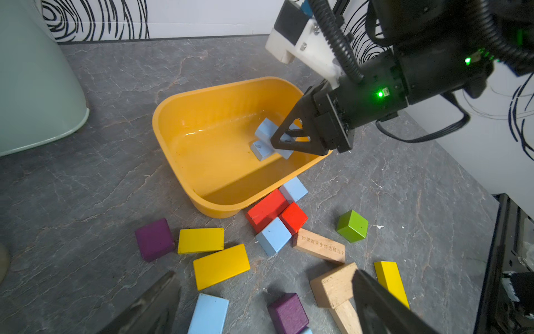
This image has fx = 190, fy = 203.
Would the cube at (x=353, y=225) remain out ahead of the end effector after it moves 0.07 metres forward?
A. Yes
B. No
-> A. Yes
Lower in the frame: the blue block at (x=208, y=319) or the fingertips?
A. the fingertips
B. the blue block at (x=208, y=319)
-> B. the blue block at (x=208, y=319)
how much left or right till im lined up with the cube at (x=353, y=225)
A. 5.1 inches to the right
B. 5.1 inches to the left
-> A. 5.1 inches to the right
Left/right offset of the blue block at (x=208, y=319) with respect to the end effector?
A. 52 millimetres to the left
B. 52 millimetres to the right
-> A. 52 millimetres to the left
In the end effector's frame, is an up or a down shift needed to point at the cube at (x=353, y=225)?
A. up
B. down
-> B. down
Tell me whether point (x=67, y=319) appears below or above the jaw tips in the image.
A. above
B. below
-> B. below
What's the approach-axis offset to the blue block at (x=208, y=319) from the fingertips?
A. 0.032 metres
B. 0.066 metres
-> A. 0.032 metres
